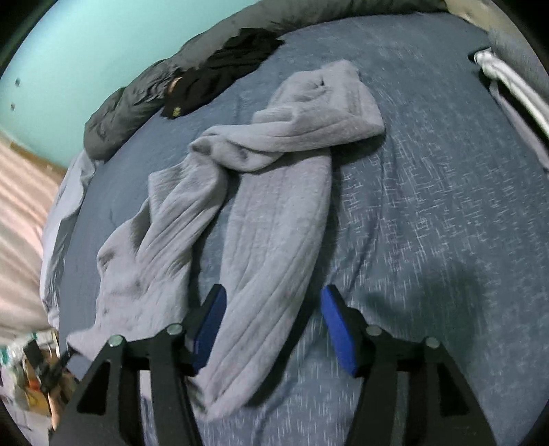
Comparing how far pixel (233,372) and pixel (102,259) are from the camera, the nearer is pixel (233,372).
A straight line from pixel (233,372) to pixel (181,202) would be twenty-three centimetres long.
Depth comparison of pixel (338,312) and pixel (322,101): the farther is pixel (322,101).
